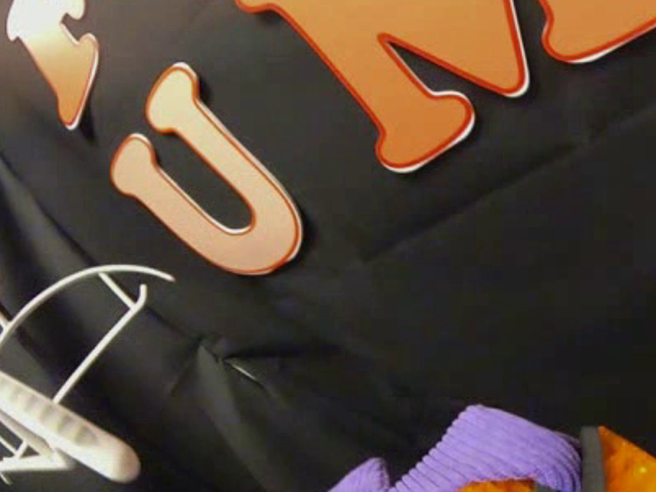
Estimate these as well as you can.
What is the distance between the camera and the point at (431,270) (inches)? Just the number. 25.0
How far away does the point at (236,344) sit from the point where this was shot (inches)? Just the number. 37.8
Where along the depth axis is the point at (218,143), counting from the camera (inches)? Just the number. 25.2
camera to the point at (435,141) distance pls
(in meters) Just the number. 0.514
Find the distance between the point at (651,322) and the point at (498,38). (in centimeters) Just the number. 43.3
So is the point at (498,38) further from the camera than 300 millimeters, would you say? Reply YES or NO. YES
